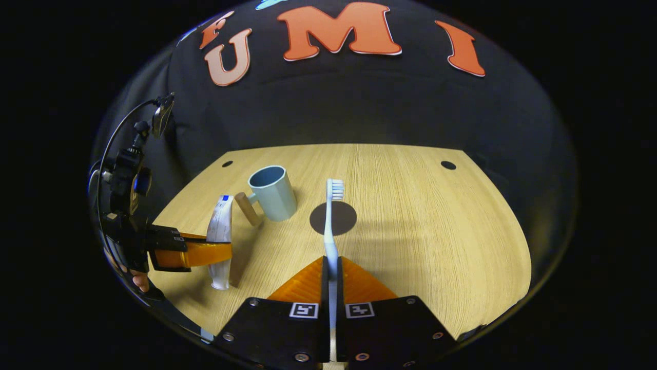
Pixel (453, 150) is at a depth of 45.0 centimetres.
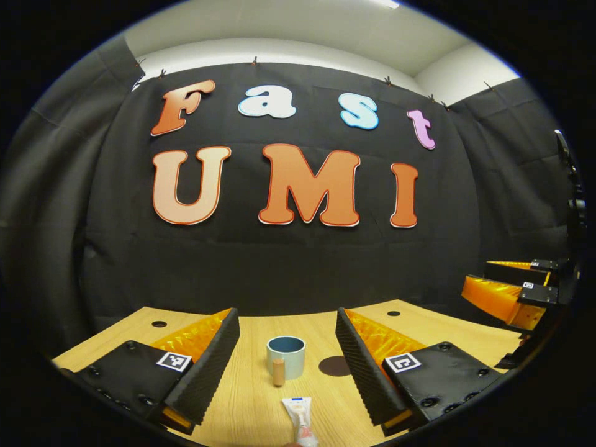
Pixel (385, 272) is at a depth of 67.0 centimetres.
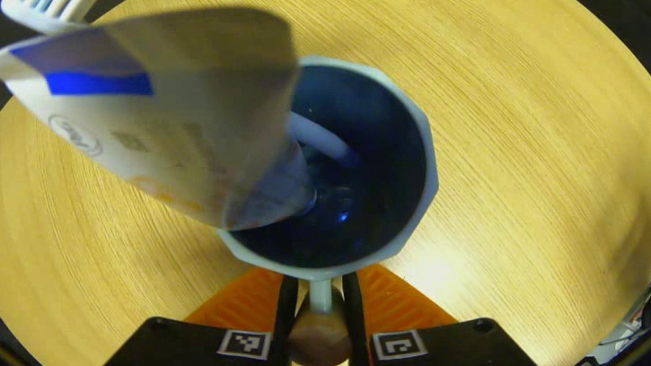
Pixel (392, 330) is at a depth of 7.6 centimetres.
